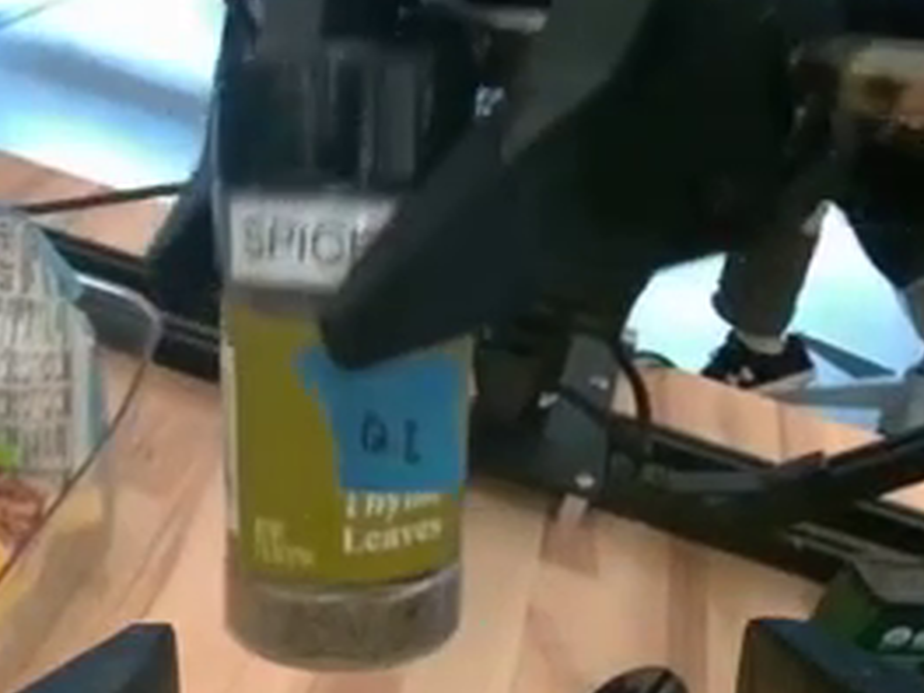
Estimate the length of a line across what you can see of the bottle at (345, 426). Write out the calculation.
Physical size ~ 10.1 cm
Edge pixels: (332, 43), (354, 665)
Size in the image = sqrt((354 - 332)**2 + (665 - 43)**2) = 622 px
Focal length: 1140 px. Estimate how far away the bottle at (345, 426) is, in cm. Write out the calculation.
Depth = focal length * physical size / size in the image = 1140 * 10.1 / 622 = 18.5 cm
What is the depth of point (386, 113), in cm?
17.4
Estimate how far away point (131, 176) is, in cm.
282.5
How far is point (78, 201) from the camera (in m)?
0.749
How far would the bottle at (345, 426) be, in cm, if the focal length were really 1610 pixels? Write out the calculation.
Depth = focal length * physical size / size in the image = 1610 * 10.1 / 622 = 26.1 cm
